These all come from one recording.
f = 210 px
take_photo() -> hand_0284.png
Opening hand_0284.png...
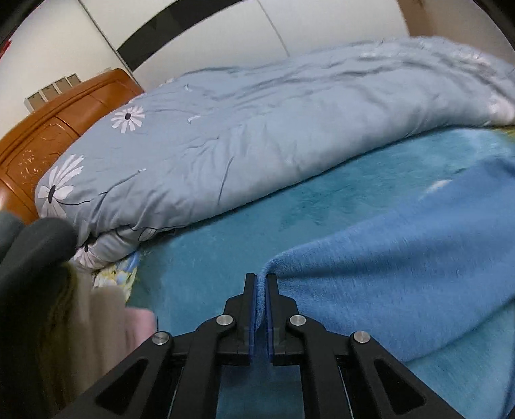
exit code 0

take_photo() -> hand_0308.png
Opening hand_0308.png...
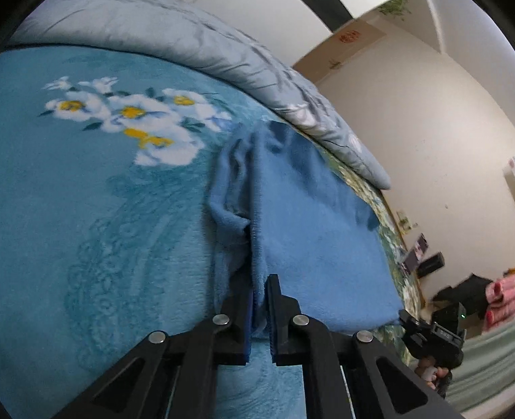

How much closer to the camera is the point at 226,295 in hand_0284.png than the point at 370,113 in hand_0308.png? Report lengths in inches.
72.8

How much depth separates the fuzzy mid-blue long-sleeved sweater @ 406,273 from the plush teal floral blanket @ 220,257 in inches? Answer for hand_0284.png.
5.4

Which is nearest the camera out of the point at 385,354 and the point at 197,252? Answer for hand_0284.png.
point at 385,354

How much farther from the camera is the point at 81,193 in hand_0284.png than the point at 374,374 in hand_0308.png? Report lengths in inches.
11.6

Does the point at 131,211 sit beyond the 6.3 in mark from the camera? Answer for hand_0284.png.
Yep

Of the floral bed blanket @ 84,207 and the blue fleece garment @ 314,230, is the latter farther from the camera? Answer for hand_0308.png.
Yep

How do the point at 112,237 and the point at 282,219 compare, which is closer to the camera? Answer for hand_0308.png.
point at 112,237

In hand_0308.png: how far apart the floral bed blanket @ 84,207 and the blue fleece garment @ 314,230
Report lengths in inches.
7.9

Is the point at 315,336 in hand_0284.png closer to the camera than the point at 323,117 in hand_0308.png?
Yep

